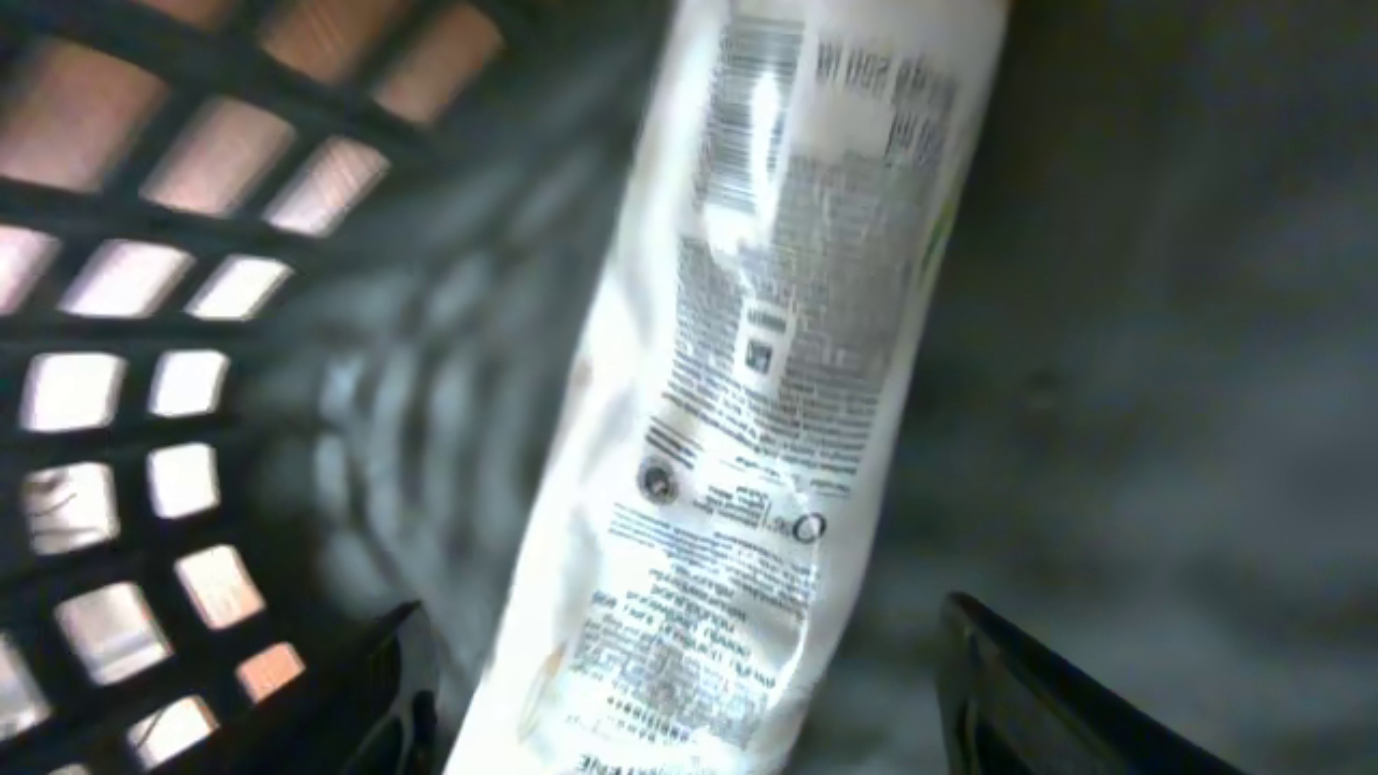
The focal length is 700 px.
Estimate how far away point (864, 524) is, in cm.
11.4
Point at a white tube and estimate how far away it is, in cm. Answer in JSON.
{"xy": [696, 547], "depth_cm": 11.9}
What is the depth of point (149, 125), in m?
0.110
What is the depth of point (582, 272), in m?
0.157
